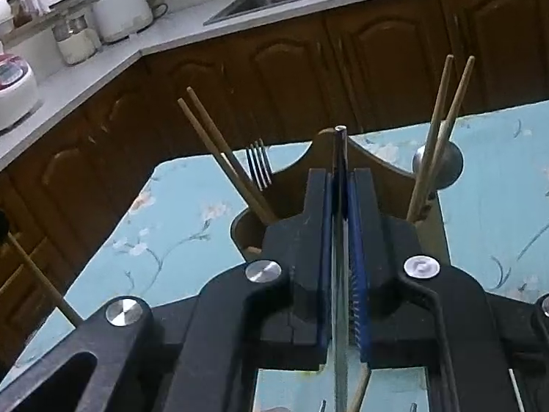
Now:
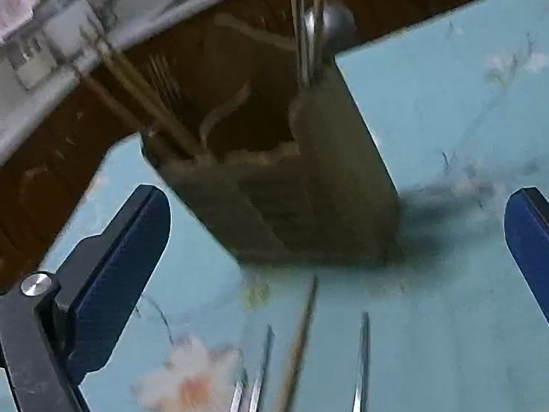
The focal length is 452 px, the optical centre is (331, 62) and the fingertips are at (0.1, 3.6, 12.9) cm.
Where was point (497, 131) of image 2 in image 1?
out of view
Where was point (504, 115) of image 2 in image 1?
out of view
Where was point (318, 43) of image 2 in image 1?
[427, 177]
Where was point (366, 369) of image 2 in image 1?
out of view
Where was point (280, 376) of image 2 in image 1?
out of view
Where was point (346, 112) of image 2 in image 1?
[437, 237]
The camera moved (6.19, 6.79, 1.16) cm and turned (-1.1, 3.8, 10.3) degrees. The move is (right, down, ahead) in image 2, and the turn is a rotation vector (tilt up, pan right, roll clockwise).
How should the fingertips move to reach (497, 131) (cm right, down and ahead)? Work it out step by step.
Match in image 1: out of view, so can't triangulate
Estimated depth ≈ 33.6 cm
Right of the camera ≈ 13.1 cm
Down from the camera ≈ 5.4 cm
Offset = (right, down, depth) − fingertips = (13.1, 5.4, 33.6) − (0.1, 3.6, 12.9) = (13.0, 1.8, 20.7) cm
If I closed now, would that point be between the fingertips? no
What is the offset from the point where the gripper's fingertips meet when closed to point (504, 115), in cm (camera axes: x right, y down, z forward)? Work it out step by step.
Match in image 1: out of view, so can't triangulate
Estimated depth ≈ 34.6 cm
Right of the camera ≈ 14.0 cm
Down from the camera ≈ 4.3 cm
Offset = (right, down, depth) − fingertips = (14.0, 4.3, 34.6) − (0.1, 3.6, 12.9) = (13.9, 0.7, 21.7) cm
If I closed now, would that point be between the fingertips? no
